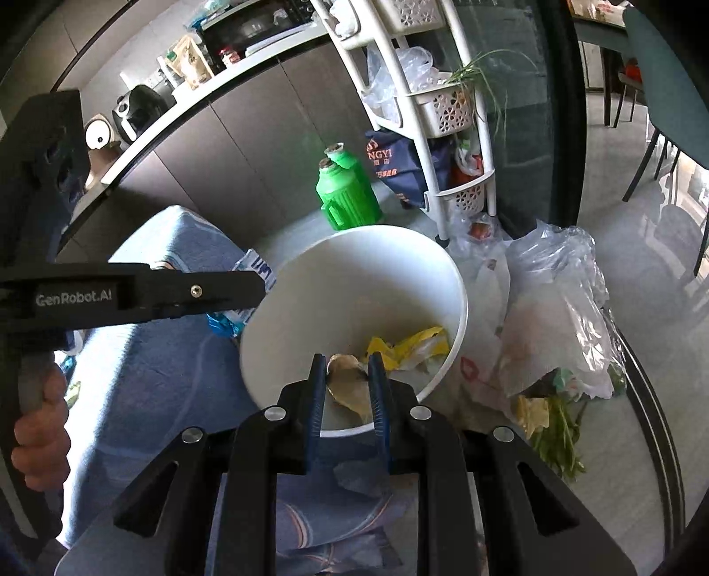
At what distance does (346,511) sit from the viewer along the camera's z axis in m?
0.30

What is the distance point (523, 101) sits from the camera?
364 millimetres

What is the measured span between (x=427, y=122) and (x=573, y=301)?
487mm

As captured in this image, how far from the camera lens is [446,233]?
0.77m

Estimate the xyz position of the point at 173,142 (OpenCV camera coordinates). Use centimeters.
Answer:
(-68.3, -61.1, 78.0)

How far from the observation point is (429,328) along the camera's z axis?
31.3 centimetres

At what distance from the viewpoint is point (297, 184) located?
1.05 m

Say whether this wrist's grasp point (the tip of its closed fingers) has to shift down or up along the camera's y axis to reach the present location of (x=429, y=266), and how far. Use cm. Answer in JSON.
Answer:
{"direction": "up", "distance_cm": 6.4}

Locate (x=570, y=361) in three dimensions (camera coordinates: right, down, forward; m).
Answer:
(0.325, 0.092, 0.288)

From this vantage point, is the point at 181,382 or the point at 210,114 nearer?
the point at 181,382

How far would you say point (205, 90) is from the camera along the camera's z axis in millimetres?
672

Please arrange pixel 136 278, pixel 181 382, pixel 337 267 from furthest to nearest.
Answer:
pixel 337 267 → pixel 181 382 → pixel 136 278

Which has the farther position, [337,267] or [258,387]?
[337,267]

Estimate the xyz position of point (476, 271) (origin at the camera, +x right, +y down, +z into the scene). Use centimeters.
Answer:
(36.1, -7.5, 69.6)

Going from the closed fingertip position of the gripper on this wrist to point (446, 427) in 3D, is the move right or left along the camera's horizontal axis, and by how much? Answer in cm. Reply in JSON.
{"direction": "right", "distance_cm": 2.7}

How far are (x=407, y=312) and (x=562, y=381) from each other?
0.29 meters

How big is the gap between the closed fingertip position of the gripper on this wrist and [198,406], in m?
0.14

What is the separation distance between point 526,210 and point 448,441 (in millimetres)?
771

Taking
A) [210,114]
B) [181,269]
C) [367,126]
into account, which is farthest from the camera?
[367,126]

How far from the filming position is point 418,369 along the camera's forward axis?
0.32 meters

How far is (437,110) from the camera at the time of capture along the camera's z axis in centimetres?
48.9

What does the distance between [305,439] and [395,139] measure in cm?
80.3

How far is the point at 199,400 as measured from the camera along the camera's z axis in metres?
0.18

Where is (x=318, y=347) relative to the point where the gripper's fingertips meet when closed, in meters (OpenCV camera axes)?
(-0.035, 0.022, 0.195)

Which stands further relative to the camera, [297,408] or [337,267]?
[337,267]

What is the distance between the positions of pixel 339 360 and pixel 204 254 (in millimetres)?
187

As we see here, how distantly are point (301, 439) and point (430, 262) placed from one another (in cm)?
19.2
